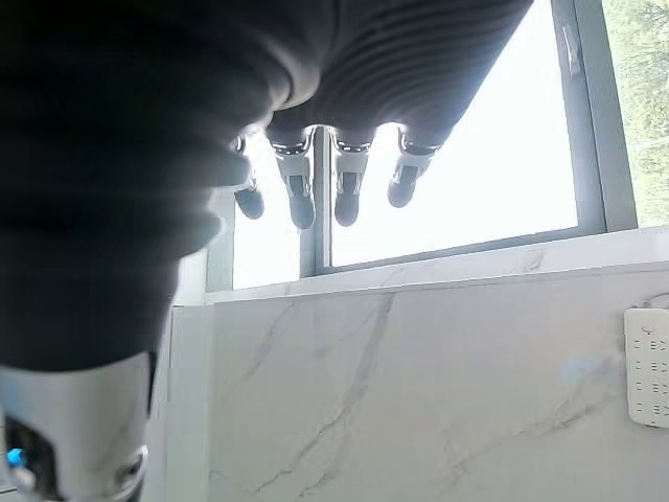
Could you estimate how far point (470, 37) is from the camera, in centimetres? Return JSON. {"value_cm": 6.1}
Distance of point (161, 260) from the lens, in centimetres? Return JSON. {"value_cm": 6.0}
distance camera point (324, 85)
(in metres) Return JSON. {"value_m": 0.067}
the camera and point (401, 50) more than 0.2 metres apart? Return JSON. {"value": false}
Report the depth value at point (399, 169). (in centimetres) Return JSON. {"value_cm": 14.3}
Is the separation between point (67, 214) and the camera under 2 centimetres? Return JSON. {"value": false}
